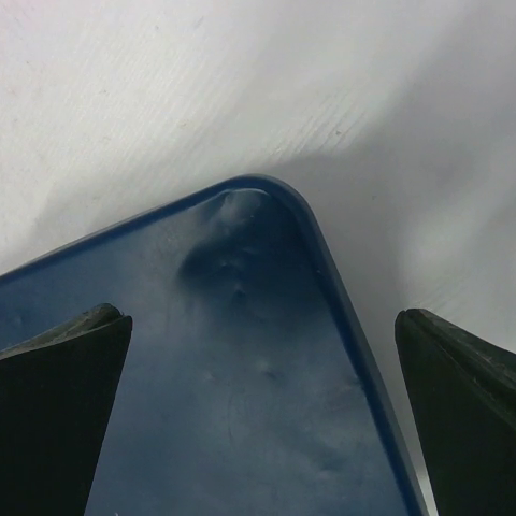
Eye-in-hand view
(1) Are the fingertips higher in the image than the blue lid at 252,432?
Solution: Yes.
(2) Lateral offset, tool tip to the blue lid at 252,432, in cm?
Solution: Left by 0.4 cm.
